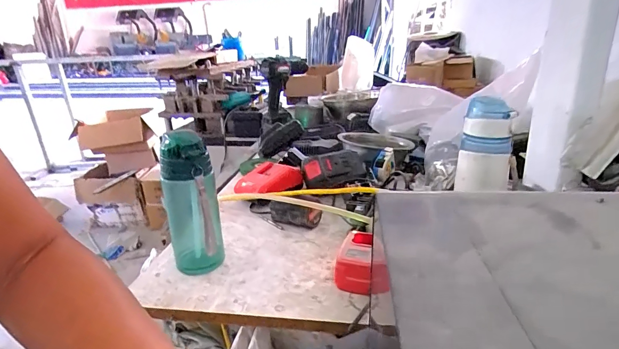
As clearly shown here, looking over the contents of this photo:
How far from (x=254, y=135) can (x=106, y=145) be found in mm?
1387

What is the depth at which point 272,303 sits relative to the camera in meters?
0.432

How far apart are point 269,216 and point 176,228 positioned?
0.596 feet

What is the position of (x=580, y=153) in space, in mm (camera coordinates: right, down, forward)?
(394, -30, 511)

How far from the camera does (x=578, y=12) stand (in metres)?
0.516

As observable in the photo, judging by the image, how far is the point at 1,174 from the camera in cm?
26.9

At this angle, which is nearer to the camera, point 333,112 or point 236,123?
point 333,112

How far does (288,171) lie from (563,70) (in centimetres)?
51.1

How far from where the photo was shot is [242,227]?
62.1cm

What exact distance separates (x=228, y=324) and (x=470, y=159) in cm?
39.9

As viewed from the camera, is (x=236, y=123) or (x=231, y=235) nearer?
(x=231, y=235)

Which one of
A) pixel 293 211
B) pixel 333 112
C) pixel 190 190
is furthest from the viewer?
pixel 333 112

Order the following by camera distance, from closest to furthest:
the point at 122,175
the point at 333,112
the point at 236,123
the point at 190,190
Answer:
the point at 190,190 → the point at 333,112 → the point at 236,123 → the point at 122,175

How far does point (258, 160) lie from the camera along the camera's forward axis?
35.22 inches

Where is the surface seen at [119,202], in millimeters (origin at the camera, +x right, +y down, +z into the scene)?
(-1203, 177, 2225)

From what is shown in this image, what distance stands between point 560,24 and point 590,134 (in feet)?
0.589

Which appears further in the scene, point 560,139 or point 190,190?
point 560,139

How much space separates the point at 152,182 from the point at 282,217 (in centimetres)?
184.5

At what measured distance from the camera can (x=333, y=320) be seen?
15.85 inches

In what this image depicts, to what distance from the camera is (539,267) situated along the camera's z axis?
16.5 centimetres

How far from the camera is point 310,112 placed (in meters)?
1.303

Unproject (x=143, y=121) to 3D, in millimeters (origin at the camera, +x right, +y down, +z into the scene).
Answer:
(-1072, -341, 2267)

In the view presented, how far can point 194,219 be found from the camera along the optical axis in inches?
18.81
